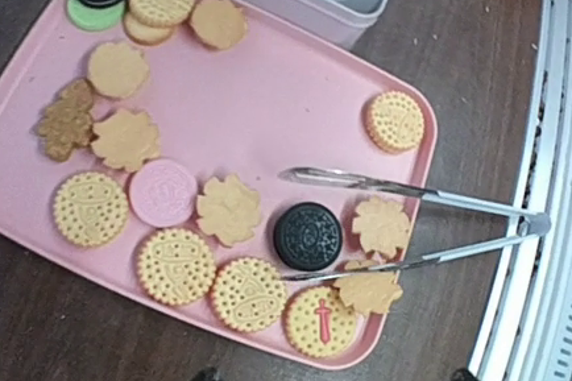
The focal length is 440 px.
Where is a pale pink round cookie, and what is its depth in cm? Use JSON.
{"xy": [162, 189], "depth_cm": 26.5}
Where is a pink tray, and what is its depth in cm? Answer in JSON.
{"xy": [261, 108], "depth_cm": 30.7}
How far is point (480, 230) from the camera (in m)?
0.350
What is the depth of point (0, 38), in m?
0.253
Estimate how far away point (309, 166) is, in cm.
30.8
